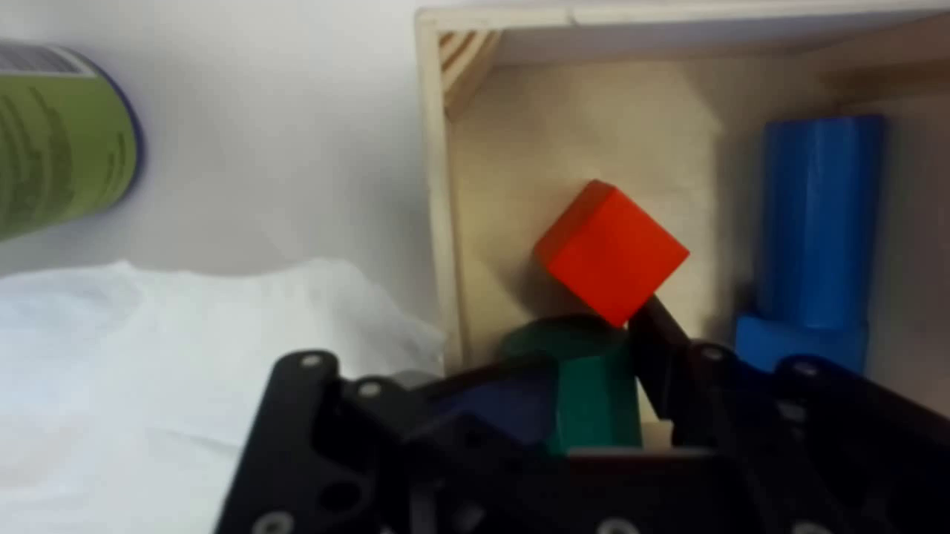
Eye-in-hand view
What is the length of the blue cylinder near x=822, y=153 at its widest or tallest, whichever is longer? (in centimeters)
Probably 6.4 centimeters.

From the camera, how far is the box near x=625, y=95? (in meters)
0.173 meters from the camera.

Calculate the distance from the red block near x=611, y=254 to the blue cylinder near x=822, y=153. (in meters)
It's about 0.072 meters.

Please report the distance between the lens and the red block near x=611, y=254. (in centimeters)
15.3 centimeters.

